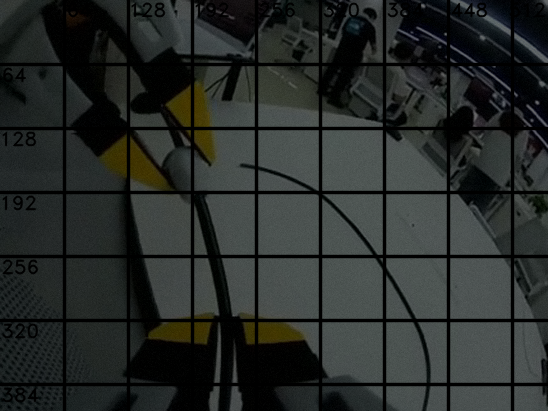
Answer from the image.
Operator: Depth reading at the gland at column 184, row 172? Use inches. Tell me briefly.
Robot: Close to 5.1 inches.
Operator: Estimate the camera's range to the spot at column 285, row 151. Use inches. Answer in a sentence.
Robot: It's about 24.3 inches away.
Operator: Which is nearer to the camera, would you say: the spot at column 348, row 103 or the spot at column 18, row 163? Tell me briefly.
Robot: Going with the spot at column 18, row 163.
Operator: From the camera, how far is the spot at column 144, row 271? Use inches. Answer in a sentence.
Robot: The spot at column 144, row 271 sits about 11.7 inches away.
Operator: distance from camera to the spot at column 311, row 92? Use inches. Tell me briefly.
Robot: Roughly 152.5 inches from the viewpoint.
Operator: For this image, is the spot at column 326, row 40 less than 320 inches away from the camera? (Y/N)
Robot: Y
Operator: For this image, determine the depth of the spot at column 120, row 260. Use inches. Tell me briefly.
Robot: Roughly 11.4 inches.
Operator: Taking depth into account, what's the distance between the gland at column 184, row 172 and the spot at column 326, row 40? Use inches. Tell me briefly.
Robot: Around 192.7 inches, point to point.
